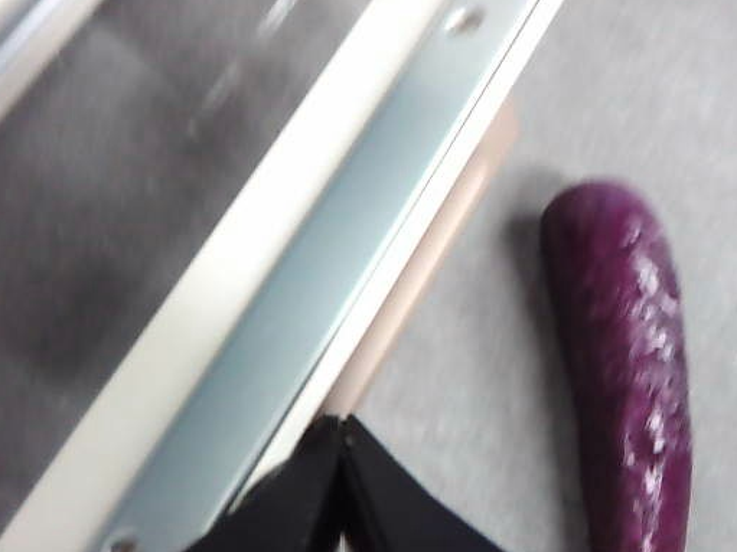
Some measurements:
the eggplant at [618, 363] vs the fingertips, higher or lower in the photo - higher
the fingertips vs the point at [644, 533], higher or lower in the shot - higher
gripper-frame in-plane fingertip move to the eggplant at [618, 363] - right: 4 inches and down: 1 inch
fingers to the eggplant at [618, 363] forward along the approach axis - 4 inches
